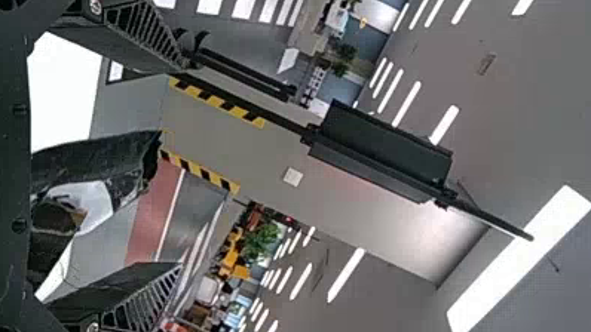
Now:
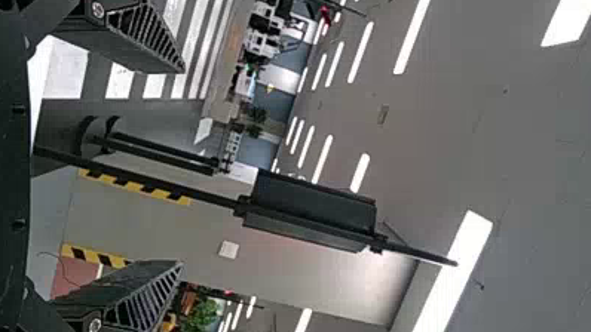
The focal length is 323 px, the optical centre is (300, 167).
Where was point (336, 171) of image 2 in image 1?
[417, 120]
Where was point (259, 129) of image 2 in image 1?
[345, 68]
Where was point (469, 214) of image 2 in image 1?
[565, 189]
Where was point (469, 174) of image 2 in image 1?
[580, 143]
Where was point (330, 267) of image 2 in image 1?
[390, 213]
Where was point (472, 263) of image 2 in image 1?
[553, 242]
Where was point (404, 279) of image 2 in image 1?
[468, 241]
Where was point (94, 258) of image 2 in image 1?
[176, 162]
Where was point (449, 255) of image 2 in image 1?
[526, 228]
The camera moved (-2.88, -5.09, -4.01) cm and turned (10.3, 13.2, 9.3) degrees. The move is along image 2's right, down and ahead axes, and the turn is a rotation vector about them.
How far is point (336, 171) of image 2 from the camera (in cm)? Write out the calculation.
In image 1: (417, 120)
Lens distortion: small
Corrected for the turn = (417, 120) rotated by (-10.3, -13.2, -9.3) degrees = (333, 168)
Shift in x = 333 − 336 = -3 px, too small to triangulate
Depth by eye ≈ 557.7 cm
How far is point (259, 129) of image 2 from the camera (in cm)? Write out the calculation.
In image 1: (345, 68)
Lens distortion: small
Corrected for the turn = (345, 68) rotated by (-10.3, -13.2, -9.3) degrees = (259, 129)
Shift in x = 259 − 259 = 0 px, too small to triangulate
Depth by eye ≈ 1141.2 cm
